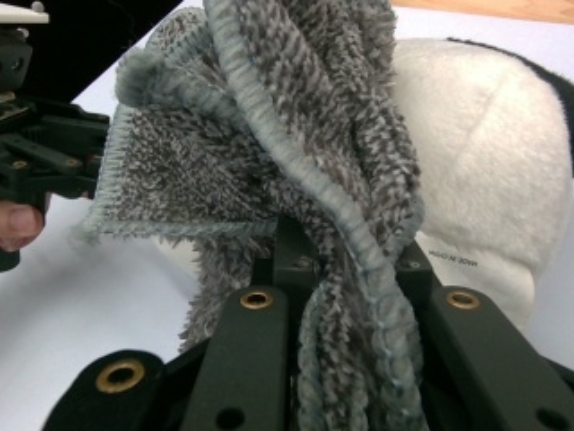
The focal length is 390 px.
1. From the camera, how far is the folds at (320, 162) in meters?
0.079
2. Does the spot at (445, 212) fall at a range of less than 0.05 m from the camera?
No
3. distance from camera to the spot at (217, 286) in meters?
0.123
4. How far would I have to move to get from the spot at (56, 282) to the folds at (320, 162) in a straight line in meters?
0.333
